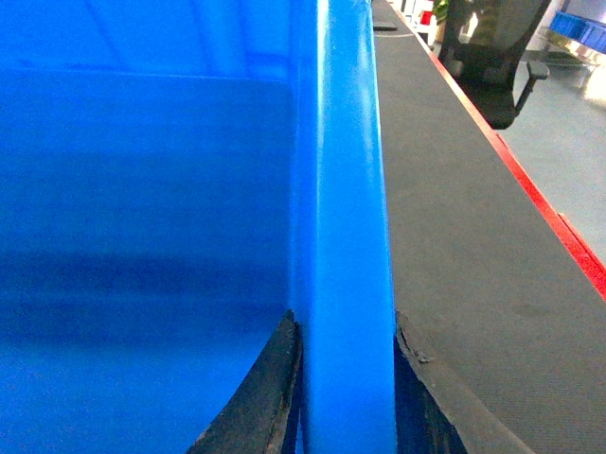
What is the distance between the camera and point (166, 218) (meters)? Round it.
0.24 meters.
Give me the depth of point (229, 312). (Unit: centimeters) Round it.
22 centimeters.
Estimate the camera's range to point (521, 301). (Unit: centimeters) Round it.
43 centimeters.
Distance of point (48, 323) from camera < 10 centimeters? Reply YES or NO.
NO.
